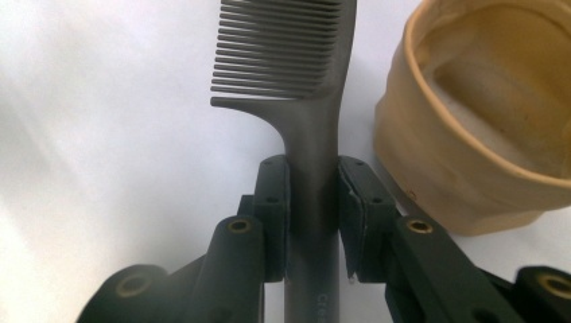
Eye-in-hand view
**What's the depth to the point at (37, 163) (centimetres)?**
19.1 cm

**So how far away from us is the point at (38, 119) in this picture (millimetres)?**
201 mm

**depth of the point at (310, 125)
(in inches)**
3.3 in

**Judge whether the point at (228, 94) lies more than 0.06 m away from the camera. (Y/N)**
Y

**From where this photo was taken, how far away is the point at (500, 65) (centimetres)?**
12.6 cm

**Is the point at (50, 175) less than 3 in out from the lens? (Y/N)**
N

